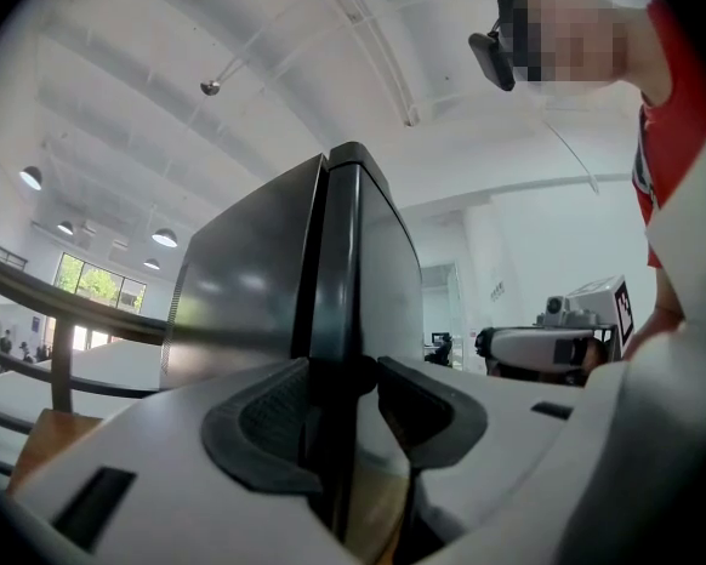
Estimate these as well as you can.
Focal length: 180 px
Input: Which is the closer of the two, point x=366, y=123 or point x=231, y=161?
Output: Point x=366, y=123.
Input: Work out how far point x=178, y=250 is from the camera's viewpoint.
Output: 4.20 meters.
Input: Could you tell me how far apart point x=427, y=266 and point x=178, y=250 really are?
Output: 6.81 meters.
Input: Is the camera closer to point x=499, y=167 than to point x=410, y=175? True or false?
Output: True.
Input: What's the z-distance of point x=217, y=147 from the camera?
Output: 2.20 meters.
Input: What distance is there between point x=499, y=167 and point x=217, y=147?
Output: 3.98 meters.
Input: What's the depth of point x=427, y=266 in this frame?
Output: 3.45 meters.
